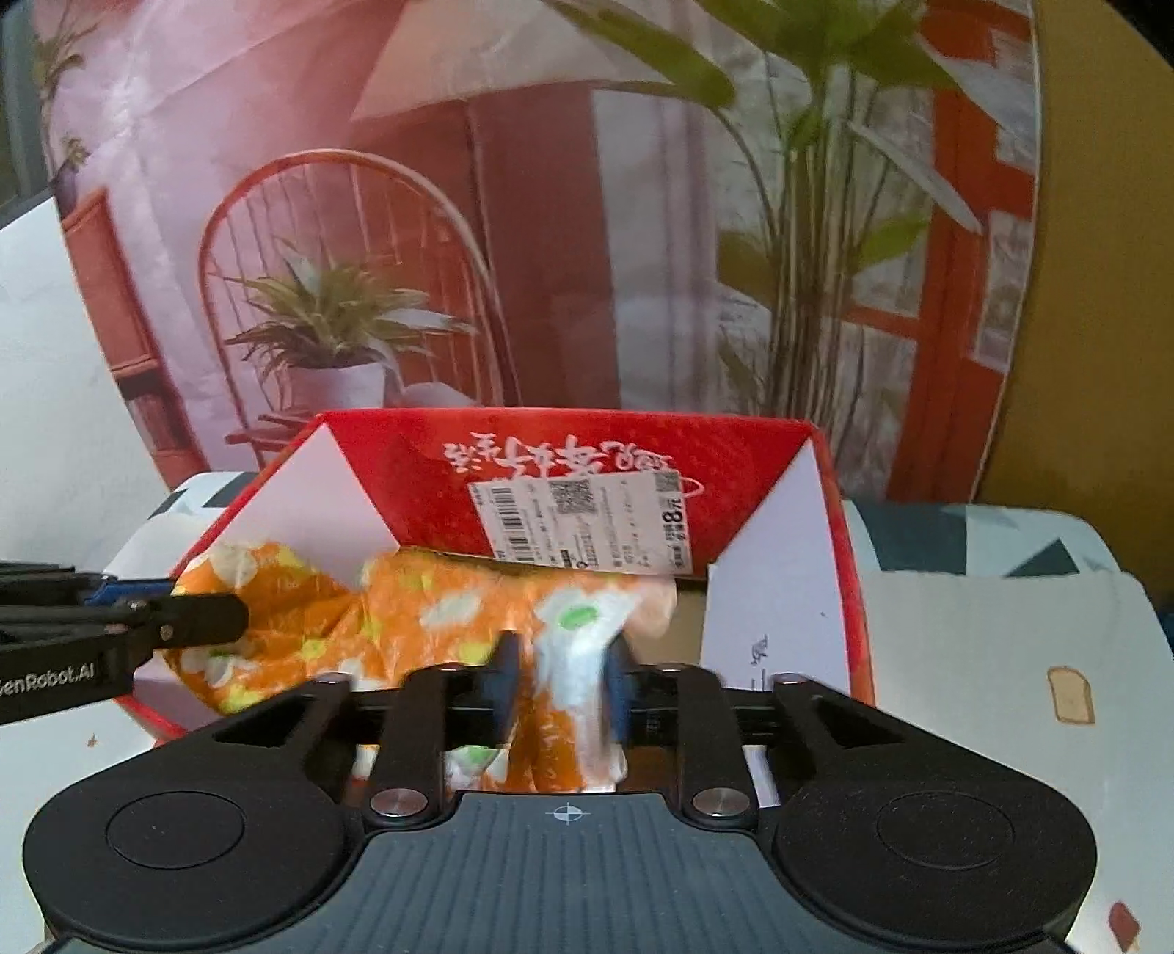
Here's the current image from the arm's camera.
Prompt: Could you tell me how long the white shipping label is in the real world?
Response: 5.3 inches.

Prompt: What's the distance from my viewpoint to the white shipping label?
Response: 13.5 inches.

